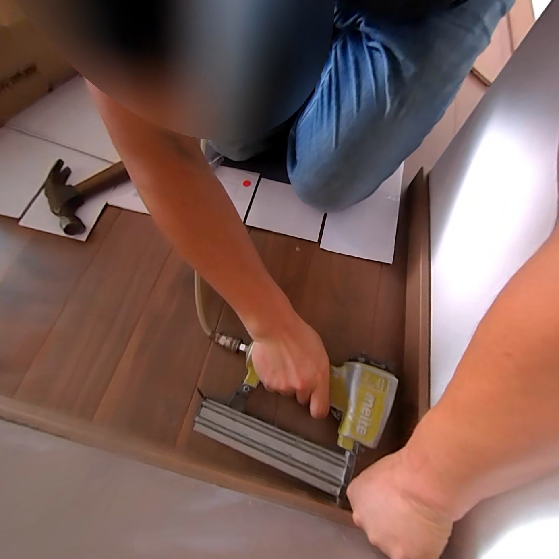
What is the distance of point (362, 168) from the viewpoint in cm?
42.5

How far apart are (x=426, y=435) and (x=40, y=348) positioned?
521 mm

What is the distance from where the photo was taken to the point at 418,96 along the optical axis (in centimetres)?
37.4

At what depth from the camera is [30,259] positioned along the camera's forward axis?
46.1cm

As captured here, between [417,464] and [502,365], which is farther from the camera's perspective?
[417,464]

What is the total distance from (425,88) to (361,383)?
1.289 feet

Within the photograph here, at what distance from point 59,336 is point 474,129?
0.68 m

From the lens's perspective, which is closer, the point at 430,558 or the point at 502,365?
the point at 502,365

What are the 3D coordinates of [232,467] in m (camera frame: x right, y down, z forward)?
(-0.063, 0.253, 0.379)

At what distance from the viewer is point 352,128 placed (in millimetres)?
396

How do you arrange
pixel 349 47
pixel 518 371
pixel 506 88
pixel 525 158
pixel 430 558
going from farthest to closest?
pixel 349 47, pixel 506 88, pixel 525 158, pixel 430 558, pixel 518 371

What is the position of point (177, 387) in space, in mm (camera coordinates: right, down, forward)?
(-152, 161, 420)

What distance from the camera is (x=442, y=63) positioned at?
361 mm

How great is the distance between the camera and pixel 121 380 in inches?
16.17

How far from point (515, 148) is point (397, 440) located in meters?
0.37

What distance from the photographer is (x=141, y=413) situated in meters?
0.40

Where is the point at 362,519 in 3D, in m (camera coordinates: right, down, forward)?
(0.080, 0.232, 0.272)

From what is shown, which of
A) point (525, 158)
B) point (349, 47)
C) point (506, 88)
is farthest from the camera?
point (349, 47)

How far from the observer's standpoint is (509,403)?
0.15 meters

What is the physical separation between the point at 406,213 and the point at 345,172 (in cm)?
18.3

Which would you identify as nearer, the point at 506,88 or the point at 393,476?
the point at 393,476

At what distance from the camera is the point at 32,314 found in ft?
1.44

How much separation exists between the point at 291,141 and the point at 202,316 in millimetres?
337
